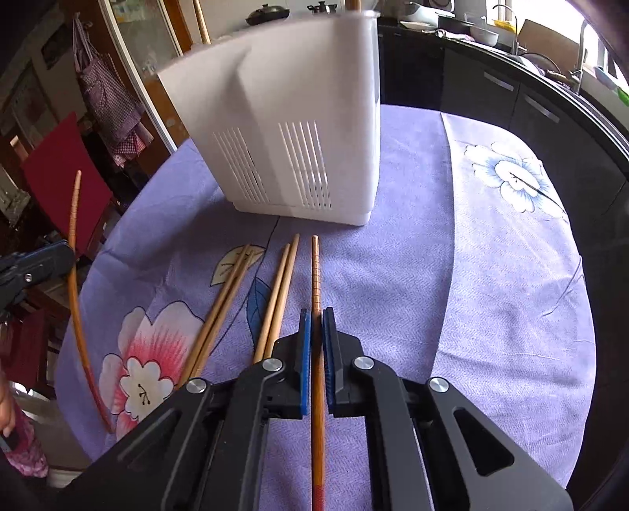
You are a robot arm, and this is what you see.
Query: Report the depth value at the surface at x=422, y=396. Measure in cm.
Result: 6.5 cm from the camera.
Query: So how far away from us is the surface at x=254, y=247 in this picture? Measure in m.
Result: 0.194 m from the camera.
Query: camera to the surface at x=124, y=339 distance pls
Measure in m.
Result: It's 0.167 m away.
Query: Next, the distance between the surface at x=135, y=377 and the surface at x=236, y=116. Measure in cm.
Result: The distance is about 21.5 cm.
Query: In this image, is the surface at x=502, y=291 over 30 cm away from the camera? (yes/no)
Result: no
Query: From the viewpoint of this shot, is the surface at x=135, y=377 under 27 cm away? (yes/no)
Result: yes
